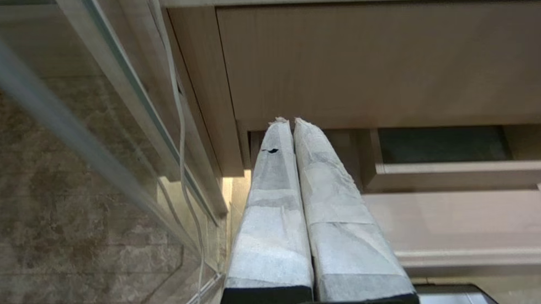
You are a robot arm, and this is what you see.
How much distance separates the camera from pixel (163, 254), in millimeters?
Approx. 980mm.
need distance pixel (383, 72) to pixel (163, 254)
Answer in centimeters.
Approx. 76.1cm.
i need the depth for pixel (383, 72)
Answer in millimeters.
Approx. 550mm.
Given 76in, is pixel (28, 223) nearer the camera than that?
Yes.
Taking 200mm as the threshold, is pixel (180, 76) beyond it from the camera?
Yes.
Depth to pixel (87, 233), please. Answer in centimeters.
Approx. 98.8cm.
